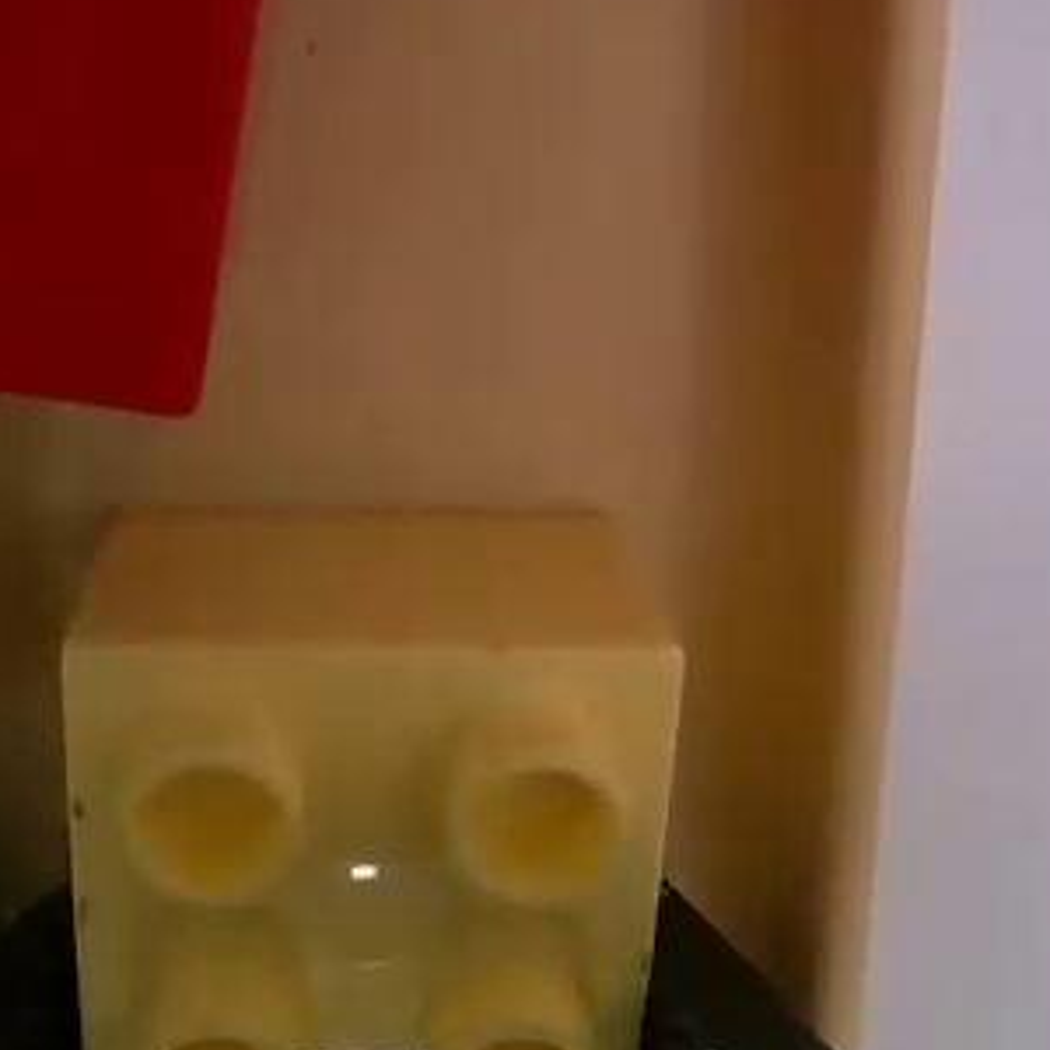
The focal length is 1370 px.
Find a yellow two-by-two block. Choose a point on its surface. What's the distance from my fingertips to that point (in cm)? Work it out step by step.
Where the fingertips would meet: pixel (355, 957), depth ≈ 9.5 cm
Yellow two-by-two block: pixel (376, 736), depth ≈ 7.0 cm
Ahead = object depth − fingertip depth = 7.0 − 9.5 = -2.5 cm
Right of the fingertips ≈ 0.1 cm
Down from the fingertips ≈ -2.0 cm
Straight-line distance = √(ahead² + right² + down²) = √((-2.5)² + 0.1² + (-2.0)²) = 3.2 cm
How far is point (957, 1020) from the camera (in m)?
0.10
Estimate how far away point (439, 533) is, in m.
0.08
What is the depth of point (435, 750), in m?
0.07
